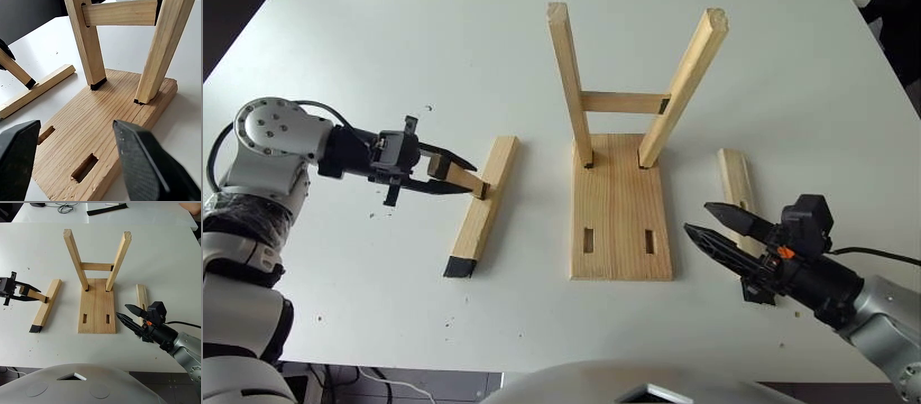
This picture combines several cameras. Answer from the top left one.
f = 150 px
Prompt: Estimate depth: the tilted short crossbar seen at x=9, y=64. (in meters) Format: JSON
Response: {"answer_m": 0.297}

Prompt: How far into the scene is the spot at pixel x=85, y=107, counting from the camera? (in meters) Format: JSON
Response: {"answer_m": 0.237}

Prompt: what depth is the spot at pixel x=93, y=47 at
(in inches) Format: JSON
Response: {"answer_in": 9.4}

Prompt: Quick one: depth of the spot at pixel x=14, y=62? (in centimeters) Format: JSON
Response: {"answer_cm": 30.3}

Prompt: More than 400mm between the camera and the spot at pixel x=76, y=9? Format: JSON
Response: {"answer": false}

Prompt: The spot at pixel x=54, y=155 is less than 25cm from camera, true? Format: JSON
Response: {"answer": true}

